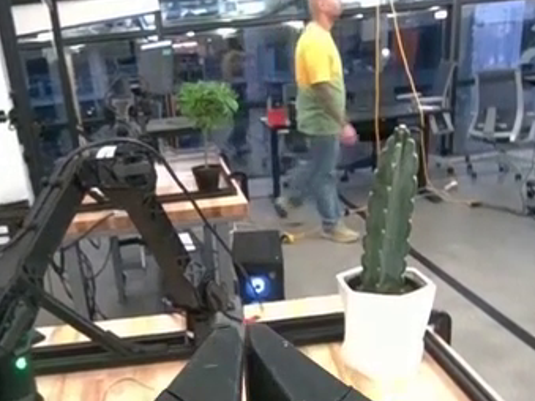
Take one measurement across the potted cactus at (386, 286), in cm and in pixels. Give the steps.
Actual size ≈ 30.7 cm
Edges: (378, 169), (392, 374)
Size in the image = √((392 − 378)² + (374 − 169)²) = 205 px
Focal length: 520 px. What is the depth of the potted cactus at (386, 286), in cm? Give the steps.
Distance from the camera = focal length × actual size ÷ size in the image = 520 × 30.7 ÷ 205 = 77.9 cm
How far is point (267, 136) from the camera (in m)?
4.95
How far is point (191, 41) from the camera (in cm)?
473.5
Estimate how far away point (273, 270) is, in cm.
224.7
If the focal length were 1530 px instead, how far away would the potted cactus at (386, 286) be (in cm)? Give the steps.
Distance from the camera = focal length × actual size ÷ size in the image = 1530 × 30.7 ÷ 205 = 229.1 cm
